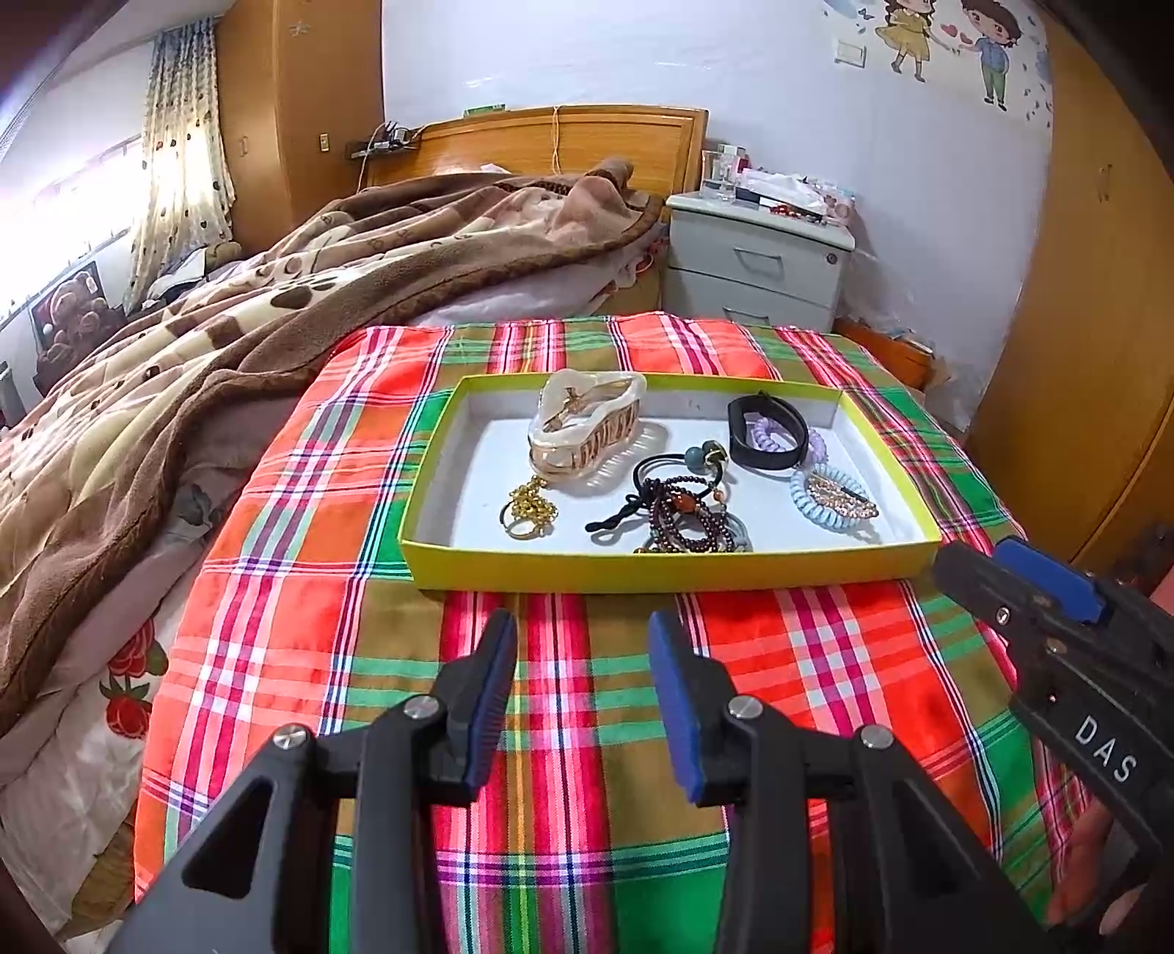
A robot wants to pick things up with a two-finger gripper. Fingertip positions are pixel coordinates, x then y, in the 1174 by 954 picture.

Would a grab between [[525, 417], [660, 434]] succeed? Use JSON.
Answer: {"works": true}

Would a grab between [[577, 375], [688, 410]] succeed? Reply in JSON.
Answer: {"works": false, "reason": "slips"}

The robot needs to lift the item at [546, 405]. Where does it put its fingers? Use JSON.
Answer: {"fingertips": [[535, 400], [644, 456]]}

